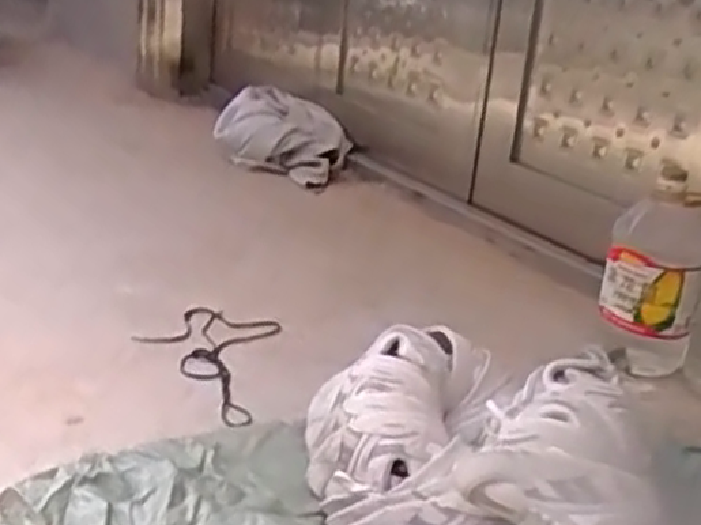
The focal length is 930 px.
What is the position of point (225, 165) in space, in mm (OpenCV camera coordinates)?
(-350, -272, 2591)

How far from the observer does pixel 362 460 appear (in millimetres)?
1077

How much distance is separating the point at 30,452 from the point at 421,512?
567 millimetres

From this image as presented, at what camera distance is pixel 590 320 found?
1703 millimetres

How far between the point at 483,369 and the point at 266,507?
33.9 centimetres

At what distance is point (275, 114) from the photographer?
2591 millimetres

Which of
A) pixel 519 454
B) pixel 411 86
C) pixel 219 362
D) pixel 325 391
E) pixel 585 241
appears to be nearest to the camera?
pixel 519 454

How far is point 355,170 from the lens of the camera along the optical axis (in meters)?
2.416

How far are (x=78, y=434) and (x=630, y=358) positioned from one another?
2.971 ft

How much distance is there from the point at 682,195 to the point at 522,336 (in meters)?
0.453

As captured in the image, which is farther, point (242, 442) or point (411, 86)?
point (411, 86)

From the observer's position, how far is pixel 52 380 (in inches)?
58.76

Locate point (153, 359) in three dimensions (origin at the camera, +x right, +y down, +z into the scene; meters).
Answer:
(-0.327, 0.161, 1.538)

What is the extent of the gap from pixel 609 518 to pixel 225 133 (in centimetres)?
190.0

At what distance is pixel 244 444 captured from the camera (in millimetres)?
1285

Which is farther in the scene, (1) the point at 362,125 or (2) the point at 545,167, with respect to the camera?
(1) the point at 362,125

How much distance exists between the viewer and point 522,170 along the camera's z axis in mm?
2080

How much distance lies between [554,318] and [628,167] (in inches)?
14.56

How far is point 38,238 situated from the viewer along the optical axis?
2117 mm

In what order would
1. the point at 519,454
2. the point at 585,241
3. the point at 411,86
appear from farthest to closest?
the point at 411,86 → the point at 585,241 → the point at 519,454

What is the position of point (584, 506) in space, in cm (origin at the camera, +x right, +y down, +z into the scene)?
(22.9, 23.9, 90.3)

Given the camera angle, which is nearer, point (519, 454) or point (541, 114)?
point (519, 454)

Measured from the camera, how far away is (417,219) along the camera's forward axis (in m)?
2.208
